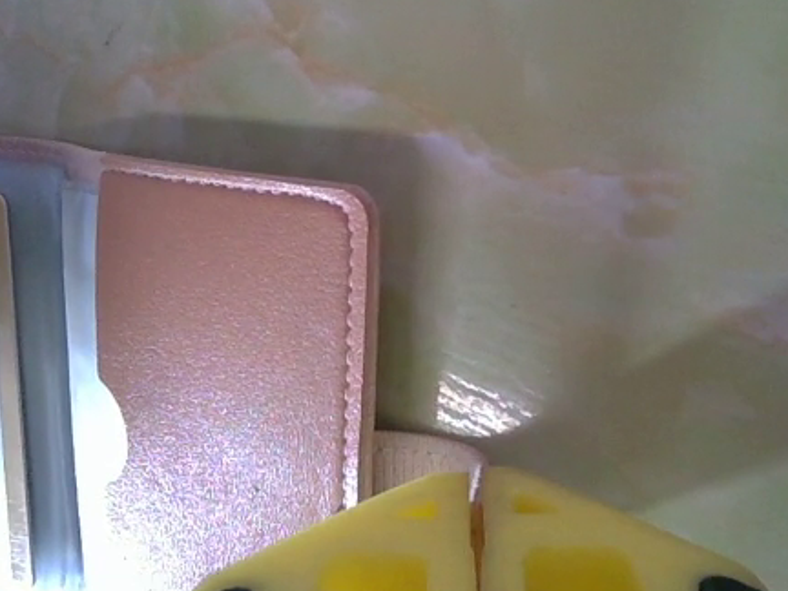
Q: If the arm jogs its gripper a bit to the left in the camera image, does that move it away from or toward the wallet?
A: toward
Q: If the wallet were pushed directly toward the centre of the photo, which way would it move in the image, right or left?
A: right
